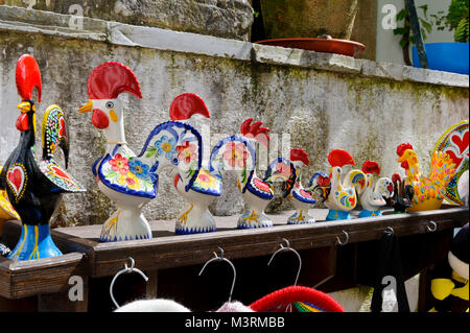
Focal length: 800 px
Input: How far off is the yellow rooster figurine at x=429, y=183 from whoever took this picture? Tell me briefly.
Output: Along the camera's viewing axis, the yellow rooster figurine at x=429, y=183 is 1.9 m out.
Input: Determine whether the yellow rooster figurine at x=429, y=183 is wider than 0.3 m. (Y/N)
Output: N
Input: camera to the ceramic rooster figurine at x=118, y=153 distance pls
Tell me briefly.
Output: The ceramic rooster figurine at x=118, y=153 sits 1.4 m from the camera.
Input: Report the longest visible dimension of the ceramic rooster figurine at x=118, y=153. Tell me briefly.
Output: Along its longest axis, the ceramic rooster figurine at x=118, y=153 measures 0.3 m.
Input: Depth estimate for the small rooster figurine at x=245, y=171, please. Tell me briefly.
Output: Along the camera's viewing axis, the small rooster figurine at x=245, y=171 is 1.5 m out.
